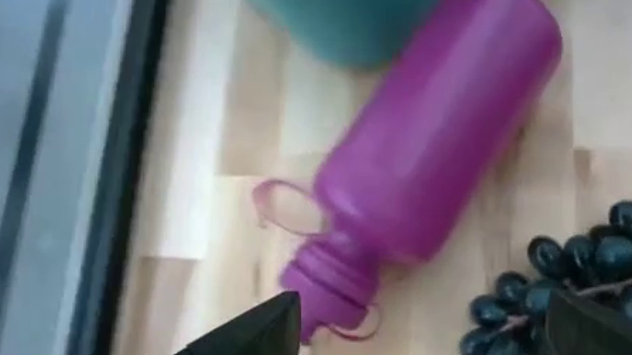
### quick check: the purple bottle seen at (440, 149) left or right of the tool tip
Easy: right.

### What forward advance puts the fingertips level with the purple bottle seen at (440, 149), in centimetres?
Still 10.5 cm.

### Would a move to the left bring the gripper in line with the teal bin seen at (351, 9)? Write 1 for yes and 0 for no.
1

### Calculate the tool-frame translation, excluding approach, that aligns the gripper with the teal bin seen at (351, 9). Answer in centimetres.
The gripper should go 2.7 cm to the left and 8.0 cm up.

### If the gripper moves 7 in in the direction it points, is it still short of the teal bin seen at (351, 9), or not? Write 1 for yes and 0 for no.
0

